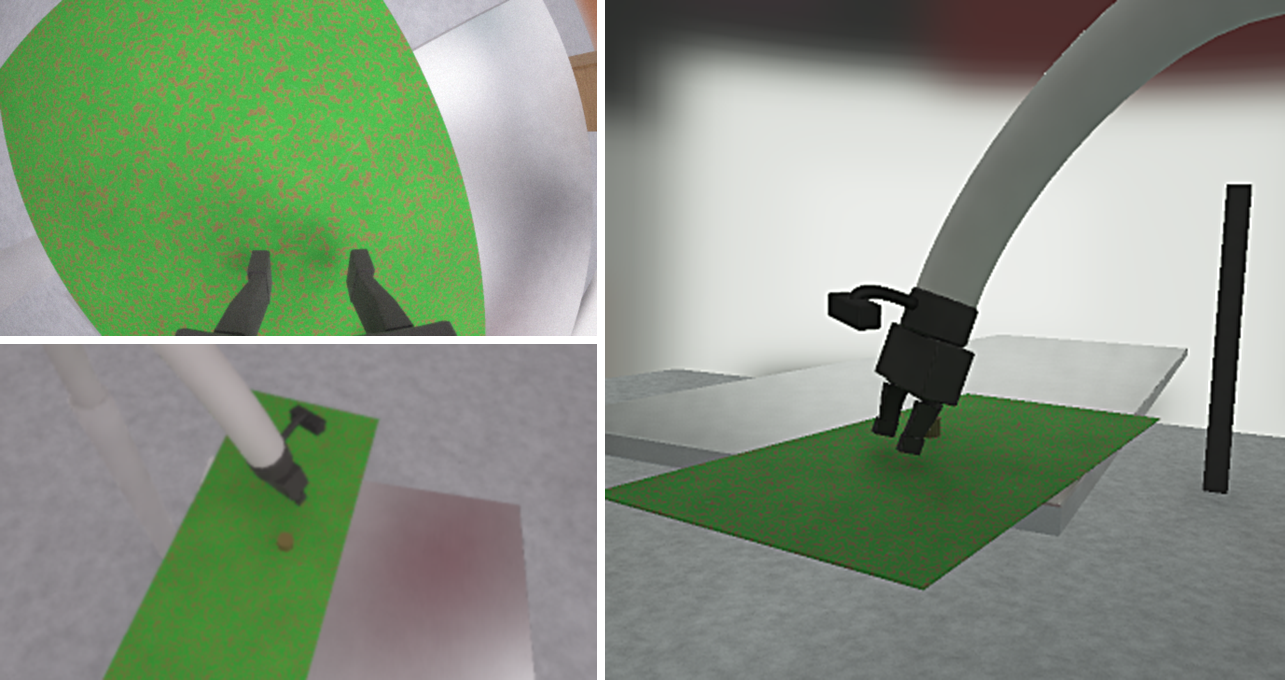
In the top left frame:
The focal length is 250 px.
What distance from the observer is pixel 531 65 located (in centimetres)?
16.7

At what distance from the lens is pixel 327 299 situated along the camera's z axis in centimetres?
14.7

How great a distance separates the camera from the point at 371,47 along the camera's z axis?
138 mm

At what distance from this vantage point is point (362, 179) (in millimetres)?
143

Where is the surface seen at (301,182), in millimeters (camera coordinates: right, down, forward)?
(2, 8, 138)

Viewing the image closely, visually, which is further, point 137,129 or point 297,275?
point 297,275

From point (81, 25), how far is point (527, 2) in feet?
1.469

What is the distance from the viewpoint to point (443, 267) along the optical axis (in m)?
0.159

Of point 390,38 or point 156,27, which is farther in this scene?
point 390,38

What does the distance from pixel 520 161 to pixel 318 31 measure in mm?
211

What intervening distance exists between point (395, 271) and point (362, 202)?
5.9 centimetres

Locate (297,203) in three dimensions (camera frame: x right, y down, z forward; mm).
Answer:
(0, 20, 139)

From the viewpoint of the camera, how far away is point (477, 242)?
0.535 feet

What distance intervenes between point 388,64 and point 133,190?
0.567 feet

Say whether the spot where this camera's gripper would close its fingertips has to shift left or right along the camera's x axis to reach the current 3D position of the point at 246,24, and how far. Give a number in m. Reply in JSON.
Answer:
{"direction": "left", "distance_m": 0.036}

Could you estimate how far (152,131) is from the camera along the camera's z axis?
124 millimetres

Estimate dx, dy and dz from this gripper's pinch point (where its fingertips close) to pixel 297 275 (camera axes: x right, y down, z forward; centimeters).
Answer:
(-0.7, 1.0, 1.2)

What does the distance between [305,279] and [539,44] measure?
0.351m

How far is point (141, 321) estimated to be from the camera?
0.130m

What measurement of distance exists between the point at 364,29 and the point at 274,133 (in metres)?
0.087

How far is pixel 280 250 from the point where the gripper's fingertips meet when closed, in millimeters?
20

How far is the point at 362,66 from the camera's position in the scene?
0.138 m

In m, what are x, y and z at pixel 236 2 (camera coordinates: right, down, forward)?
(-0.037, -0.098, 0.124)
